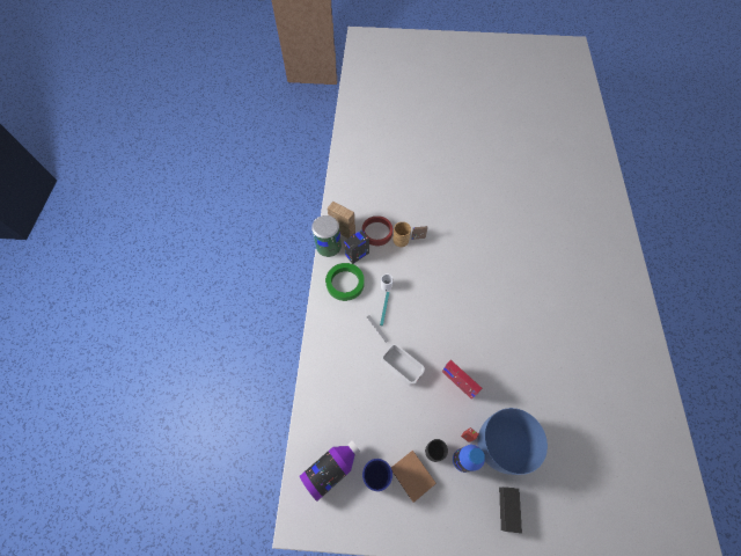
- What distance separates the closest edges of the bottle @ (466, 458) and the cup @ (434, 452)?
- 19 mm.
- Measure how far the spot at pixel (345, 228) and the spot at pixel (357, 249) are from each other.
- 88 mm.
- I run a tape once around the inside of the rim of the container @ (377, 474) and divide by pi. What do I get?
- 56 mm.
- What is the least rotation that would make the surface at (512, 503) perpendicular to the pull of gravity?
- 0°.
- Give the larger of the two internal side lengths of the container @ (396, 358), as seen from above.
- 97 mm.
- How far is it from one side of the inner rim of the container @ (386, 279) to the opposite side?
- 28 mm.
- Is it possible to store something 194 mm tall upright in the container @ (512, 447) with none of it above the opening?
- No.
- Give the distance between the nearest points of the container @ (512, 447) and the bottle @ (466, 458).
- 11 mm.
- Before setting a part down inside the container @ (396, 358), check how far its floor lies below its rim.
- 28 mm.
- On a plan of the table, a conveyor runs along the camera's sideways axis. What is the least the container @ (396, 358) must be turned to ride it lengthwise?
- 41°.
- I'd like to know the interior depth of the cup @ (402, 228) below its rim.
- 56 mm.
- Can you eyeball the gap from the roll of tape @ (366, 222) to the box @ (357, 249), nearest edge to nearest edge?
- 17 mm.
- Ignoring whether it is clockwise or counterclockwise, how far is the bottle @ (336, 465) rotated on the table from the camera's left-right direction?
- 40°.
